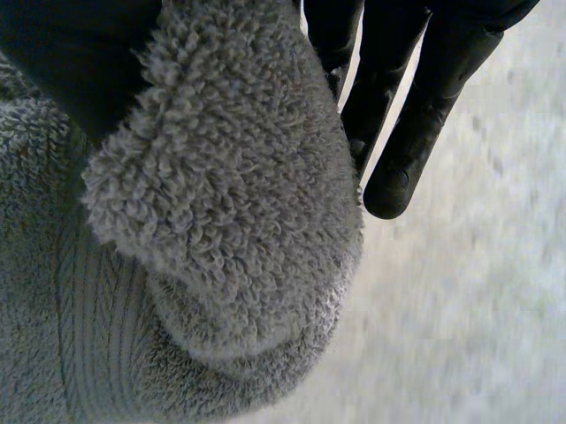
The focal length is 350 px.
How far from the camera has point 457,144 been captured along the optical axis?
569 mm

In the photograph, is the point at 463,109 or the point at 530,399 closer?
the point at 530,399

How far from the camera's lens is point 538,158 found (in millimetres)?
571

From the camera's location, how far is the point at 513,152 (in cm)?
57.2

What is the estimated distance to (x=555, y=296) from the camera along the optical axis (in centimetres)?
50.4

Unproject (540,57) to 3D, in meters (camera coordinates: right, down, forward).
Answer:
(0.479, -0.279, 0.635)

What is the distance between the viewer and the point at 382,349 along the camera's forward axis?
0.466 meters

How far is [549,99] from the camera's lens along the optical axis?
23.94 inches

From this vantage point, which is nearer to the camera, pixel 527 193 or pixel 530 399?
pixel 530 399

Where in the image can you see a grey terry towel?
[222,222]

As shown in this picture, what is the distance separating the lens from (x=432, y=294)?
0.493 m

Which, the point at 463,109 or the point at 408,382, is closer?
the point at 408,382

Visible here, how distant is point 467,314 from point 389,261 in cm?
13.0

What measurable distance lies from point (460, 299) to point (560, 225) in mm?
213

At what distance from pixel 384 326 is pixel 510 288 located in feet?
0.659

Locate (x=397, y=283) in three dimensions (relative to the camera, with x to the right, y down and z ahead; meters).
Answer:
(0.167, 0.105, 0.495)

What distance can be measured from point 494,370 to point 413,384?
0.383ft

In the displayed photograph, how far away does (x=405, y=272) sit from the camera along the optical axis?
1.640ft
